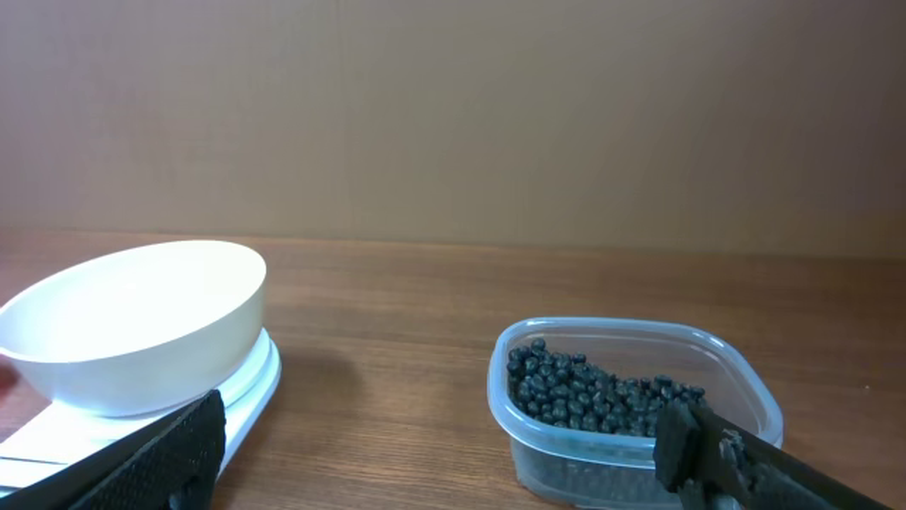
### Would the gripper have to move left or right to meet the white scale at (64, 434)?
Left

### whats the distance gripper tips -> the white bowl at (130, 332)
377 mm

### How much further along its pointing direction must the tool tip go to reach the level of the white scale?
155 mm

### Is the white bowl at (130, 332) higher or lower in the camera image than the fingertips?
Higher

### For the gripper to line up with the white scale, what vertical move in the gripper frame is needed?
Down 167 mm

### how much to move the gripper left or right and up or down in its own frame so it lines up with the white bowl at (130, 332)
Left 259 mm, down 140 mm

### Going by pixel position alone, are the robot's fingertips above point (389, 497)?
Yes

